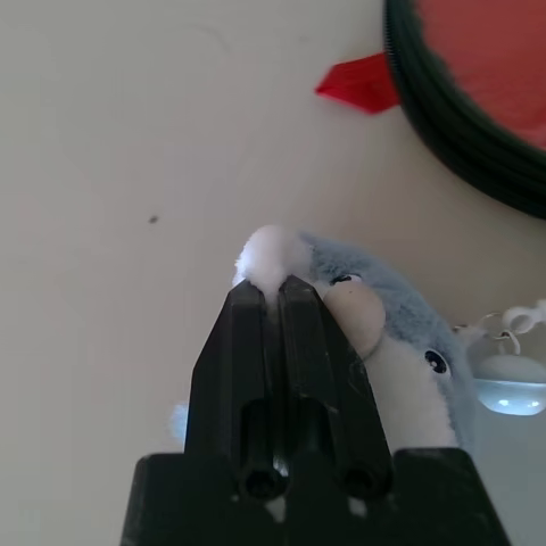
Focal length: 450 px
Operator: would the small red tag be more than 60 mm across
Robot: No.
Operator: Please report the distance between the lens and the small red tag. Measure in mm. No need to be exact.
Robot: 190 mm.
